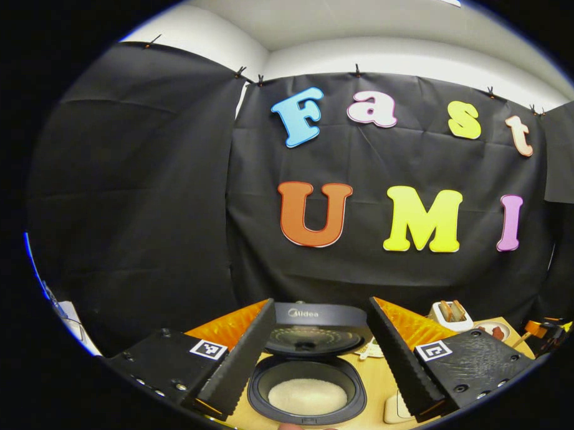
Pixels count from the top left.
The surface at (306, 93) is less than 120 centimeters from camera, true? Write 1 for yes and 0 for no.

1

Let me know the depth of the surface at (387, 272). Report lengths in centimetres.

approximately 70.1 centimeters

Report the depth value at the surface at (196, 178). Report lengths in centimetres.

approximately 77.0 centimeters

